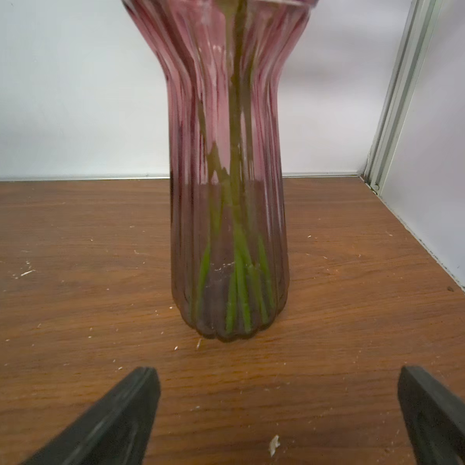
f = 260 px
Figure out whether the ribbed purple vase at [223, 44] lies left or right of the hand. Left.
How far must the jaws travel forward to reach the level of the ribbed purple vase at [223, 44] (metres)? 0.071 m.
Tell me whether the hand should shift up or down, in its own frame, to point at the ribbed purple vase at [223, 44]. Up.
